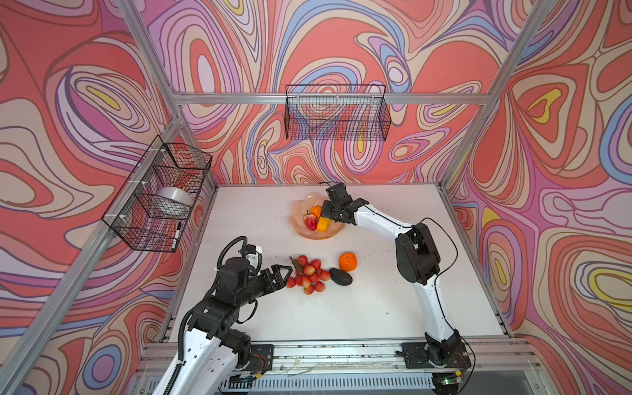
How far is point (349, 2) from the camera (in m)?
0.742
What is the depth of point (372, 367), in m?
0.735
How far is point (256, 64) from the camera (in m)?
0.857
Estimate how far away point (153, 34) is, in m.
0.770
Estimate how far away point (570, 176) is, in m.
0.641
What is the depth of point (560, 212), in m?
0.661
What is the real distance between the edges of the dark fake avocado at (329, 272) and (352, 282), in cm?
8.7
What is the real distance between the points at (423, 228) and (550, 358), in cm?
57.1
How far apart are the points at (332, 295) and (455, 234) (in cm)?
60.8
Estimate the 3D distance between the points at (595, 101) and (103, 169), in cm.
124.4
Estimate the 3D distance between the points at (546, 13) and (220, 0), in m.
0.978
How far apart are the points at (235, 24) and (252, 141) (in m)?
0.427
